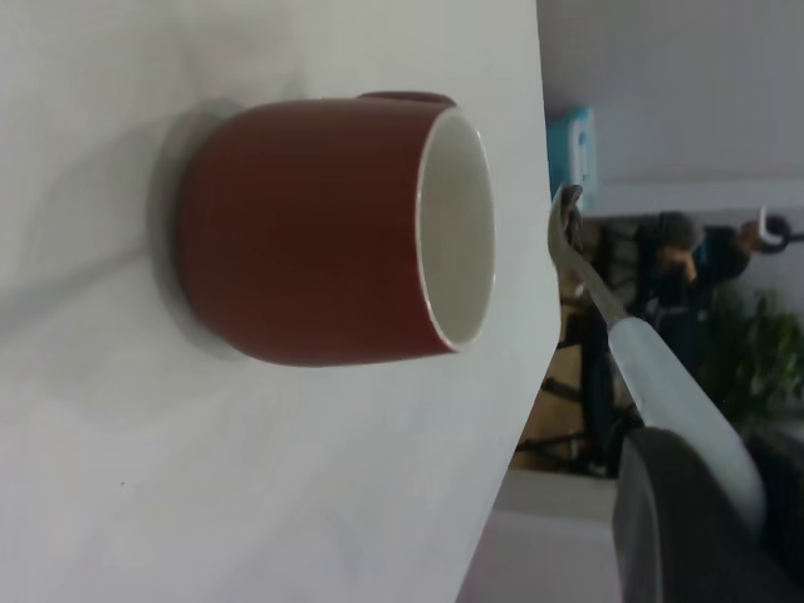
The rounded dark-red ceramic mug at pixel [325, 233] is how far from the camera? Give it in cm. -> ~22.2 centimetres
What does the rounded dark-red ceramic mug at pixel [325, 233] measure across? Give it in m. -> ~0.110 metres
